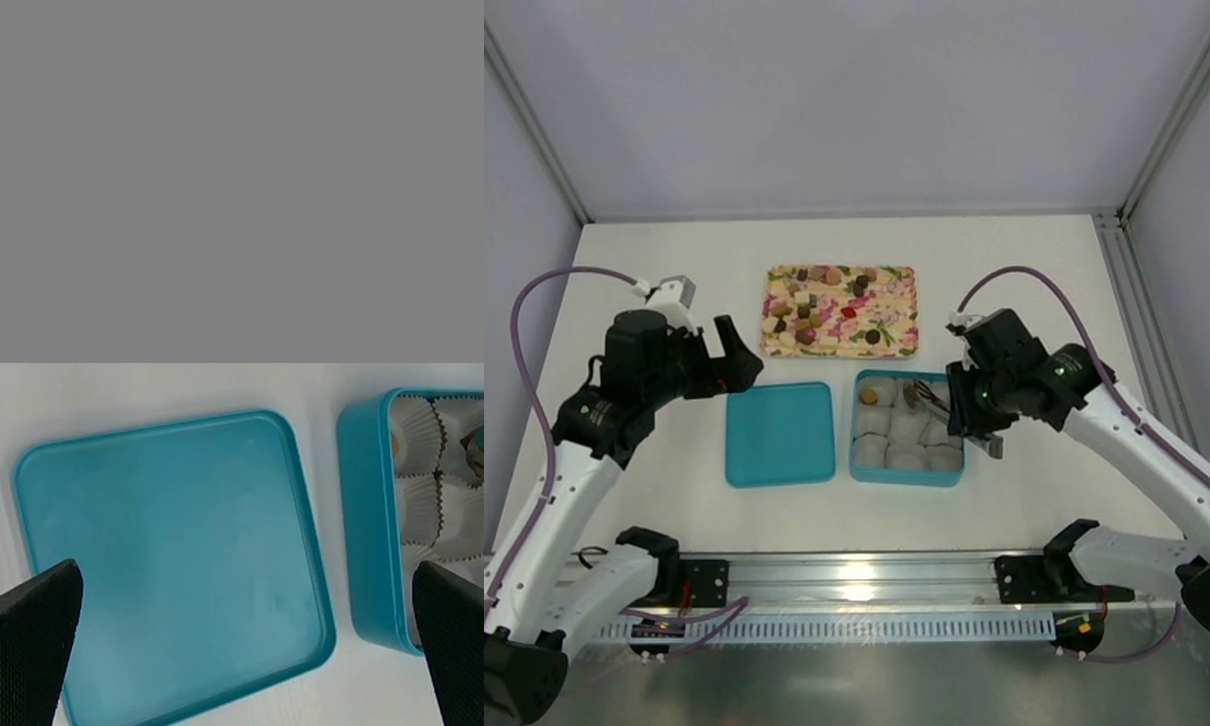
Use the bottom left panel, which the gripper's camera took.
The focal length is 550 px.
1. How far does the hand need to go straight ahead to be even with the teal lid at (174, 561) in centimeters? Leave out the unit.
12
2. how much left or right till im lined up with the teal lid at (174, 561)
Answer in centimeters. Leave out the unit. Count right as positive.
-5
